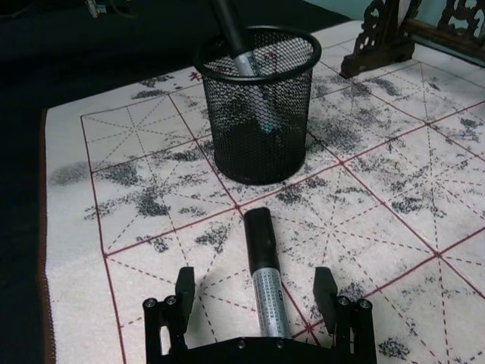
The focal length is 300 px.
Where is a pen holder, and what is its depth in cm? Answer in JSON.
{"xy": [258, 113], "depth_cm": 20.1}
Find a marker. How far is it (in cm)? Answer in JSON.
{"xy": [258, 227], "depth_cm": 19.7}
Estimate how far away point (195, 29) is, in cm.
50.2
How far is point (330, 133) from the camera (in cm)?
28.7
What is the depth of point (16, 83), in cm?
41.3
